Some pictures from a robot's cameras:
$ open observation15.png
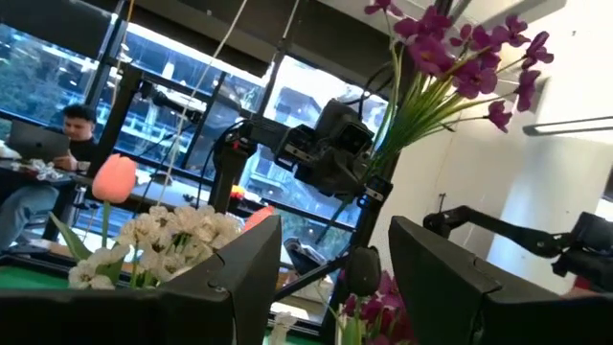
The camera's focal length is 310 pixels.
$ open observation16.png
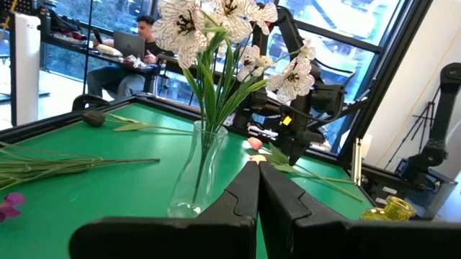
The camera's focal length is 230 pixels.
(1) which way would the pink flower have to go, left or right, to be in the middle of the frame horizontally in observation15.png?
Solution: Right.
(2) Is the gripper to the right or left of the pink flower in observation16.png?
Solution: Right.
